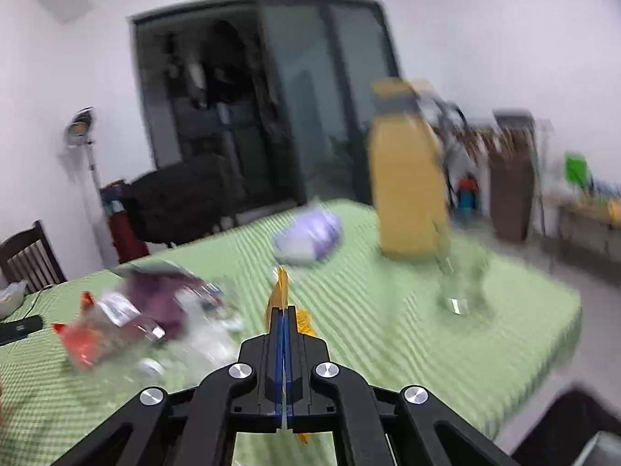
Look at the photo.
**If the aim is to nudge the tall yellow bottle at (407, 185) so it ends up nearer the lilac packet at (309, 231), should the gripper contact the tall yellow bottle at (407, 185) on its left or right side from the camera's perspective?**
Right.

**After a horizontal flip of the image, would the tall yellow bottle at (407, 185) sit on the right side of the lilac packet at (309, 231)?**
No.

